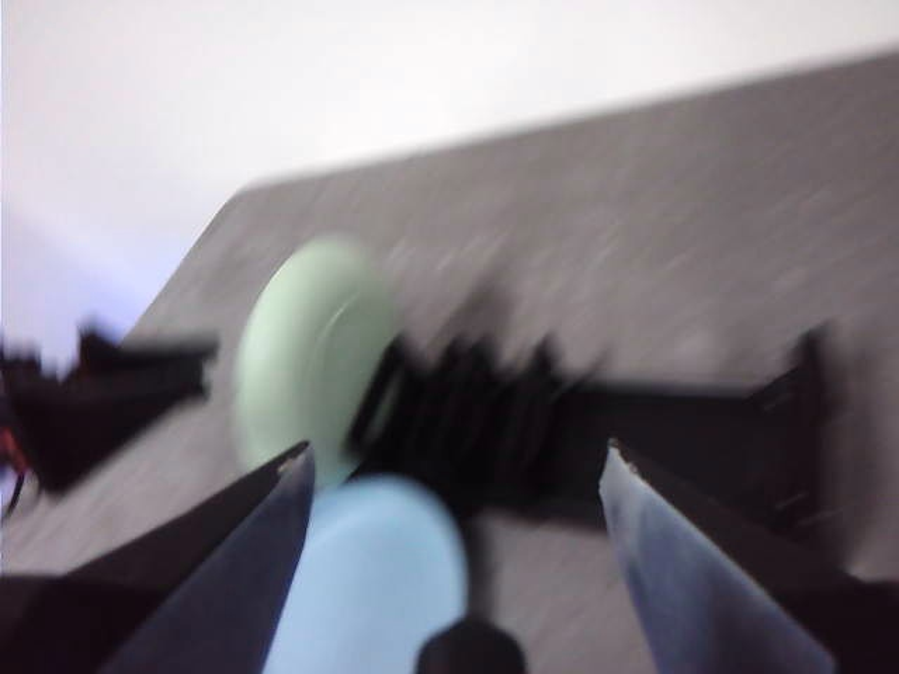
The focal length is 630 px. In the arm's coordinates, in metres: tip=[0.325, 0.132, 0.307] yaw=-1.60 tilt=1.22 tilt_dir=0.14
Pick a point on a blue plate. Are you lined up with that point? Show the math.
Blue plate: at (372, 576)
Spot straight below the gripper: below the image
Gap right in the image: about -0.199 m
Gap up in the image: about 0.142 m
Image right, in the arm's axes = (cos(yaw), sin(yaw)) = (cos(-1.60), sin(-1.60)) = (-0.029, -1.000)
Image up, in the arm's axes = (-sin(yaw), cos(yaw)) = (1.000, -0.029)
Move = gap right * image right + gap up * image up = -0.199 * (-0.029, -1.000) + 0.142 * (1.000, -0.029) = (0.148, 0.195) m
New position = tip + move = (0.325, 0.132) + (0.148, 0.195) = (0.473, 0.327) m
Length of the move = sqrt(0.148^2 + 0.195^2) = 0.245 m
Lined up (within 0.02 m)? 0.245 >= 0.02, so no
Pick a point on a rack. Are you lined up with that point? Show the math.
Rack: at (562, 420)
Spot straight below the gripper: below the image
Gap right in the image: about -0.034 m
Gap up in the image: about 0.220 m
Image right, in the arm's axes = (cos(yaw), sin(yaw)) = (cos(-1.60), sin(-1.60)) = (-0.029, -1.000)
Image up, in the arm's axes = (-sin(yaw), cos(yaw)) = (1.000, -0.029)
Move = gap right * image right + gap up * image up = -0.034 * (-0.029, -1.000) + 0.220 * (1.000, -0.029) = (0.221, 0.028) m
New position = tip + move = (0.325, 0.132) + (0.221, 0.028) = (0.546, 0.160) m
Length of the move = sqrt(0.221^2 + 0.028^2) = 0.223 m
Lined up (within 0.02 m)? 0.223 >= 0.02, so no
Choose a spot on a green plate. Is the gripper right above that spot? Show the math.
Green plate: at (311, 353)
Spot straight below the gripper: below the image
Gap right in the image: about -0.164 m
Gap up in the image: about 0.215 m
Image right, in the arm's axes = (cos(yaw), sin(yaw)) = (cos(-1.60), sin(-1.60)) = (-0.029, -1.000)
Image up, in the arm's axes = (-sin(yaw), cos(yaw)) = (1.000, -0.029)
Move = gap right * image right + gap up * image up = -0.164 * (-0.029, -1.000) + 0.215 * (1.000, -0.029) = (0.220, 0.158) m
New position = tip + move = (0.325, 0.132) + (0.220, 0.158) = (0.545, 0.290) m
Length of the move = sqrt(0.220^2 + 0.158^2) = 0.271 m
Lined up (within 0.02 m)? 0.271 >= 0.02, so no
